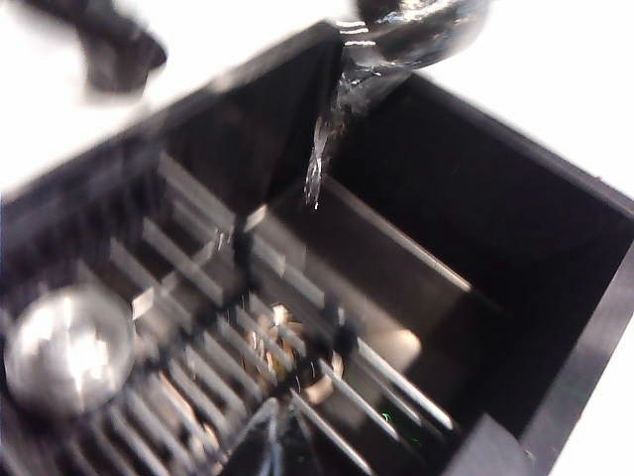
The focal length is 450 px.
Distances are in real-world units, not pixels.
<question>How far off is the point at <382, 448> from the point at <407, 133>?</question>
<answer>about 31.9 cm</answer>
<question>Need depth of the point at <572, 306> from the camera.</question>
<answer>about 37.6 cm</answer>
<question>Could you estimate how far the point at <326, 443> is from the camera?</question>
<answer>about 33.7 cm</answer>
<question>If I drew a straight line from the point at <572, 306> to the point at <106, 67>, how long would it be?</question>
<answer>about 43.2 cm</answer>
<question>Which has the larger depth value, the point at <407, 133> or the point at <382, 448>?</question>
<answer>the point at <407, 133></answer>
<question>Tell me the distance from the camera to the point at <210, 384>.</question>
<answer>about 33.7 cm</answer>
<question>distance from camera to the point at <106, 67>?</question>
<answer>about 37.1 cm</answer>
